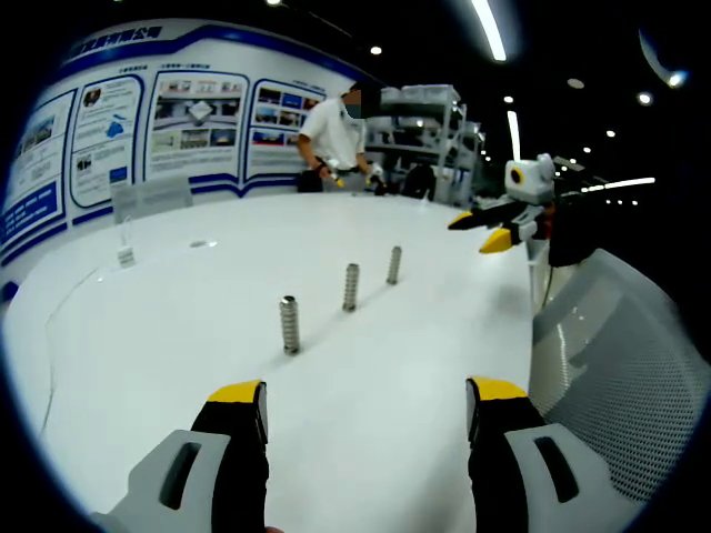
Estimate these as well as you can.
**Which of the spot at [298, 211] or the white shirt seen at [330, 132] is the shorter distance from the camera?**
The spot at [298, 211]

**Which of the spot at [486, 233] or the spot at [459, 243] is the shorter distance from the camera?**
The spot at [459, 243]

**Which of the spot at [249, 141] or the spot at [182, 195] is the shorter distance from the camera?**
The spot at [182, 195]

